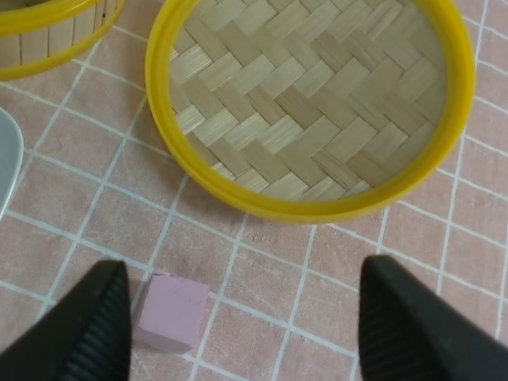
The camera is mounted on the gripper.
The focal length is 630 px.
Which lateral direction should the pink cube at (174, 298) be displaced in so that it is horizontally centred in the frame, the camera remaining stationary?
A. right B. left
A.

Does the pink cube at (174, 298) measure under 0.8 inches across?
A. Yes B. No
B.

